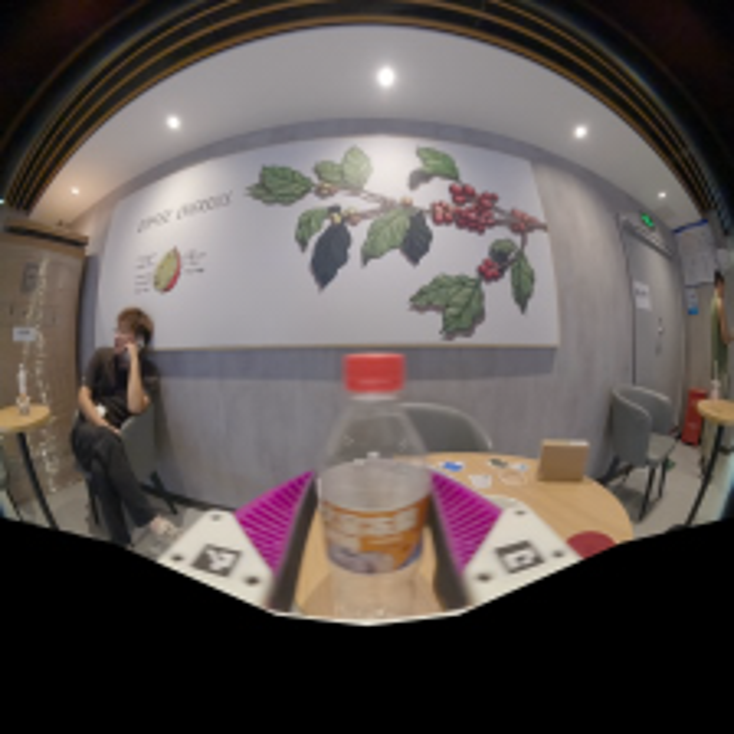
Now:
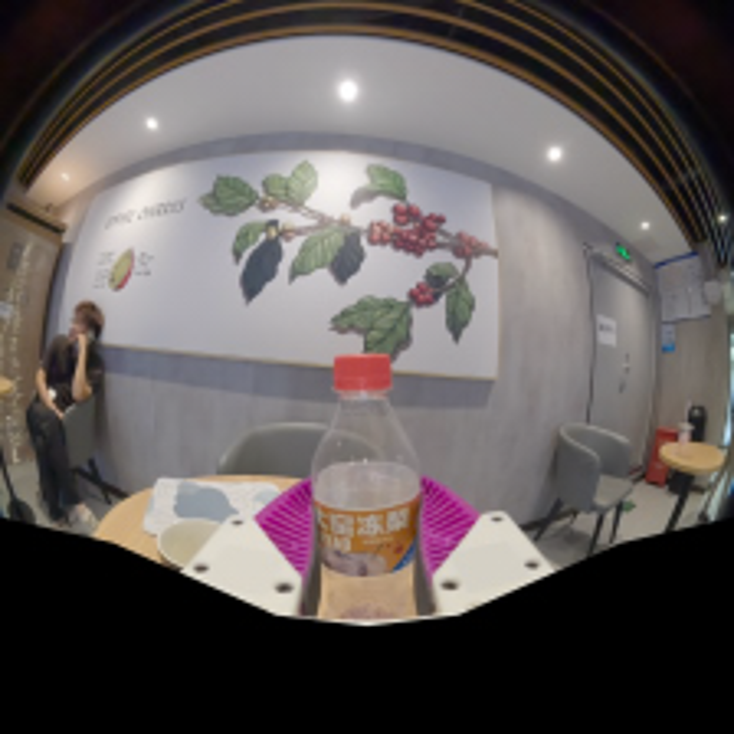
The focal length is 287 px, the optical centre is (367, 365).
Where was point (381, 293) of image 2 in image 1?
[453, 270]
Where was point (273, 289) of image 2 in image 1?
[347, 274]
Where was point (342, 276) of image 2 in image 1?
[414, 257]
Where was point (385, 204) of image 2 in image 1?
[441, 185]
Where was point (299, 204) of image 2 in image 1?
[358, 189]
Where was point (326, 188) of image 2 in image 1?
[381, 172]
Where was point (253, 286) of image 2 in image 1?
[325, 272]
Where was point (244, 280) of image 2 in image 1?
[314, 267]
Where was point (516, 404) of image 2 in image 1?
[575, 369]
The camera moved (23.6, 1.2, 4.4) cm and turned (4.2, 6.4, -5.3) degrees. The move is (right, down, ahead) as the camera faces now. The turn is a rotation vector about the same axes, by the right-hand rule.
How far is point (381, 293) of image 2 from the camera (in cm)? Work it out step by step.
Match in image 1: (453, 270)
Lens distortion: too large to triangulate
Depth by eye ≈ 132.3 cm
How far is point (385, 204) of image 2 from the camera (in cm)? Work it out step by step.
Match in image 1: (441, 185)
Lens distortion: too large to triangulate
Depth by eye ≈ 132.5 cm
